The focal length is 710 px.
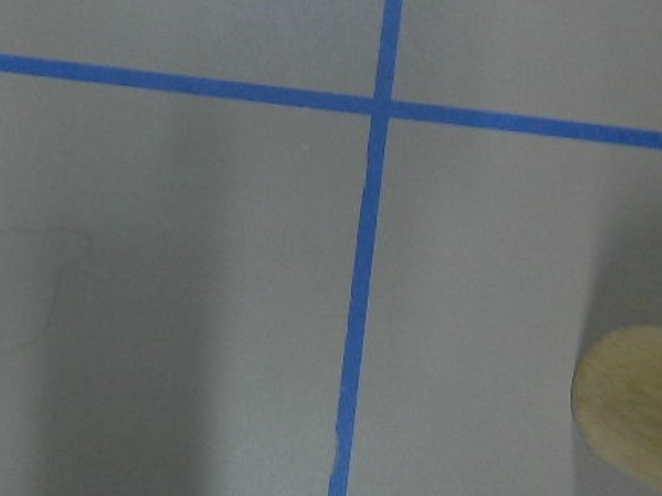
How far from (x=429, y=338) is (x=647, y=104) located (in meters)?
0.18

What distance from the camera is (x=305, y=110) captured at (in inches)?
15.69

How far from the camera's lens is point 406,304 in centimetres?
40.0

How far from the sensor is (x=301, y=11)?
0.40m

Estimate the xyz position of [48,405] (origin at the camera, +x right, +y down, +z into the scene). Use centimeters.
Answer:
(-15.7, 8.7, 38.5)

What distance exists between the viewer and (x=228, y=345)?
39.3cm

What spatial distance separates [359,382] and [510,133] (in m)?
0.16

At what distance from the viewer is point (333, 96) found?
400mm

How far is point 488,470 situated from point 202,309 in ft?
0.60

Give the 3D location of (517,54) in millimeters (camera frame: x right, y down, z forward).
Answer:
(106, -111, 408)

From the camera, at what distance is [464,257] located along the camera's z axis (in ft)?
1.32

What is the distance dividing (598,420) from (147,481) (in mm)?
241

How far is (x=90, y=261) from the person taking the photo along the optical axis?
0.39m

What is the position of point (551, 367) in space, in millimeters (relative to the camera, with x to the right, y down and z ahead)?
(122, 66, 406)

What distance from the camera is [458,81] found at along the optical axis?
0.41 meters

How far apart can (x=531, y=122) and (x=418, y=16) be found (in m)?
0.09

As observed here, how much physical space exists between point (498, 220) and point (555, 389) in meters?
0.10

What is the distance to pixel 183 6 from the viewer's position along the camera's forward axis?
1.295 ft
